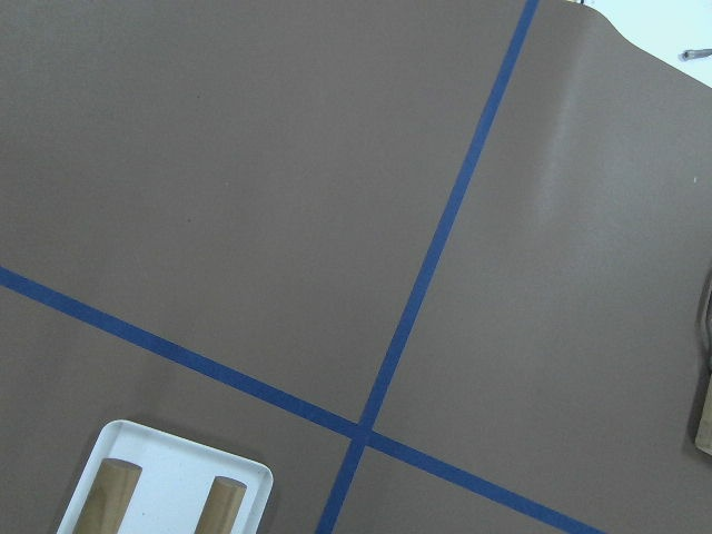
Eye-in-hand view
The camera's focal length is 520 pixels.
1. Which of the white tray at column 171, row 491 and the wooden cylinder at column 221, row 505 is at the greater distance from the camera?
The white tray, by depth.
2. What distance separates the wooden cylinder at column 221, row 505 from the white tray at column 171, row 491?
10.7 cm
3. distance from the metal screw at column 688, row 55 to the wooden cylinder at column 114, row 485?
Close to 70.4 cm.
